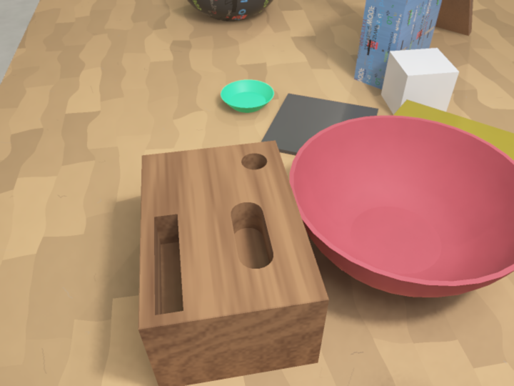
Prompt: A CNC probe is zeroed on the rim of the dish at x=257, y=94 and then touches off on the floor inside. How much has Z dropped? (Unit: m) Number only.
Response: 0.01

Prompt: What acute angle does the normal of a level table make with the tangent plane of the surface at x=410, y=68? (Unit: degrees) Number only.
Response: 90

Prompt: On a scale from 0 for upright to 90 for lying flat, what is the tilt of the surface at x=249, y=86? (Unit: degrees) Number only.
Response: 39

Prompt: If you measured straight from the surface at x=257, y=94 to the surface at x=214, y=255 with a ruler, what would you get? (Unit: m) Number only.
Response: 0.28

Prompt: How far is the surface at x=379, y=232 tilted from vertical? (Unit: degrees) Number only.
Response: 90

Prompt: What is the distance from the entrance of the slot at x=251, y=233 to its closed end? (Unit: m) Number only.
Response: 0.02

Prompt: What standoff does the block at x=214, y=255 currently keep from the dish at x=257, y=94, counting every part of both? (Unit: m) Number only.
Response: 0.13

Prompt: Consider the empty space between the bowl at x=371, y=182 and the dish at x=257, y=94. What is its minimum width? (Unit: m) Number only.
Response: 0.12

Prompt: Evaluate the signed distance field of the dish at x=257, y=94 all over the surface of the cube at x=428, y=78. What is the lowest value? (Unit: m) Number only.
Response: 0.12

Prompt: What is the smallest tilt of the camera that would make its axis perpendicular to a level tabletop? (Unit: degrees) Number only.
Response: 47

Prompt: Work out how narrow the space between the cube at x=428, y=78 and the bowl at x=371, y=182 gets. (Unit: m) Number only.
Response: 0.08

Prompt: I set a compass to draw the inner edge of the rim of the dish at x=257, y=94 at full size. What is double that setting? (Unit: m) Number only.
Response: 0.05

